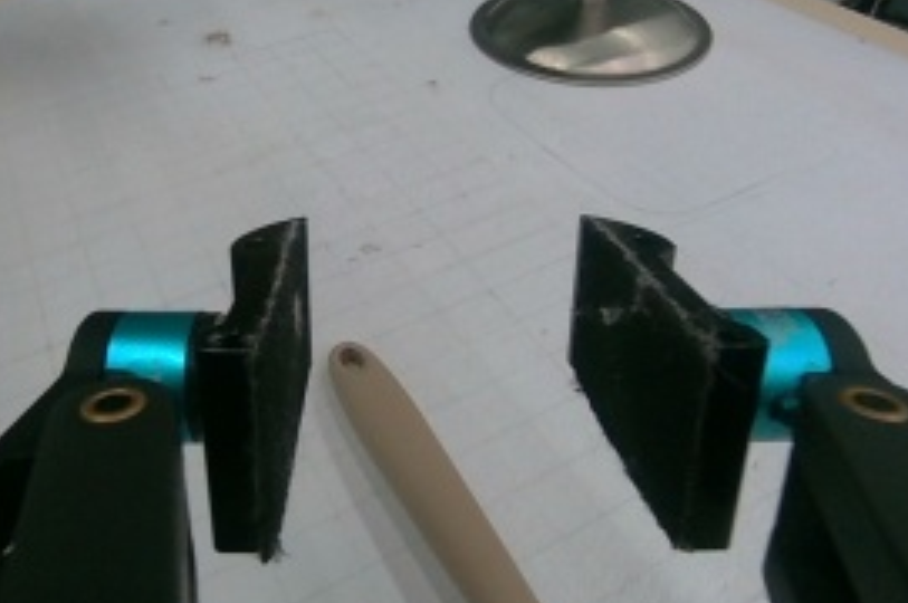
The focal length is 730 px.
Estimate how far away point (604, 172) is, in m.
0.350
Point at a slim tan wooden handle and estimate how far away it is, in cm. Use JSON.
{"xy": [390, 427], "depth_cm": 23.7}
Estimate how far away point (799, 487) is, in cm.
7.0
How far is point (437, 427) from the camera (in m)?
0.249
